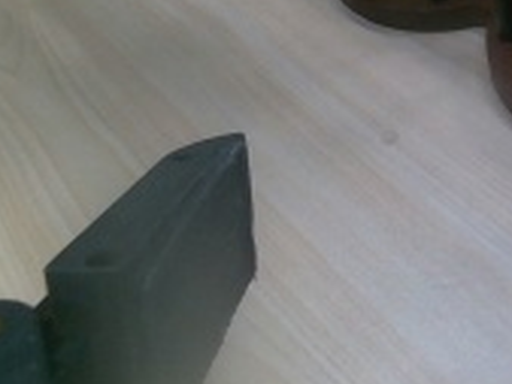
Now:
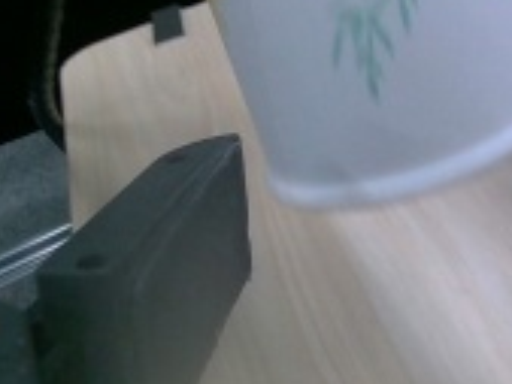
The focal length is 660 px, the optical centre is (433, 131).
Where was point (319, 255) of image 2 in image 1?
[95, 60]
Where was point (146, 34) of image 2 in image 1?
out of view
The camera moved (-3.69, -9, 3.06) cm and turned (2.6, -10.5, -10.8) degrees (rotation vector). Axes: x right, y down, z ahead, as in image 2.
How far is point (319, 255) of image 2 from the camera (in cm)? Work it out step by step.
Match in image 1: (95, 60)
Lens distortion: small
Without the rotation = (95, 60) rotated by (-2.6, 10.5, 10.8) degrees = (251, 47)
Disparity in y = 47 − 255 = -208 px
Pixels from centre = 47 − 131 = -84 px
Depth = (focal length × move down − pixels from centre × move ahead) / disparity = (660 × (-9) − (-84) × 3.06) / (-208) = (-5940 − (-257.04)) / (-208) = -5682.96 / (-208) = 27.3 cm
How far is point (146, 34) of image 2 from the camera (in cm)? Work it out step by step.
Match in image 1: out of view, so can't triangulate
Depth by eye ≈ 44.8 cm
